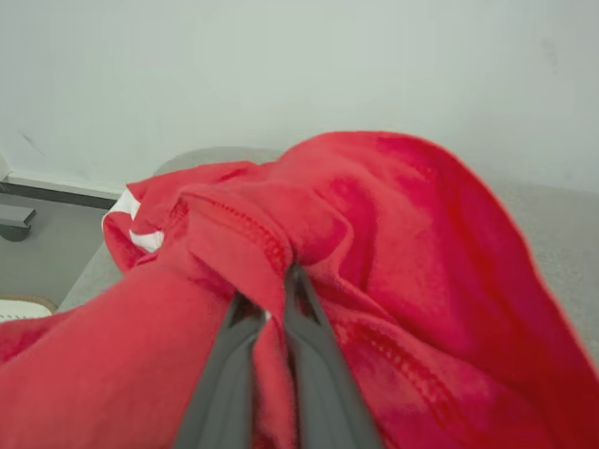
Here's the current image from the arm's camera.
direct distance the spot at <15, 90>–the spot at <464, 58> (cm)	75.6
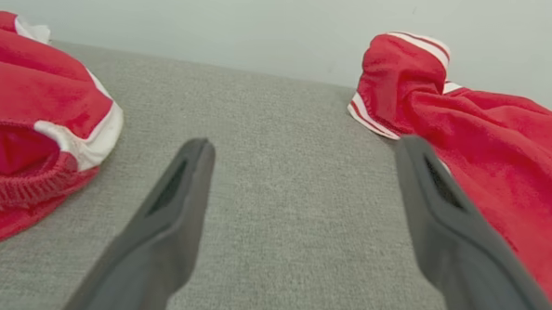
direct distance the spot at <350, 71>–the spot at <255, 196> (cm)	40.8
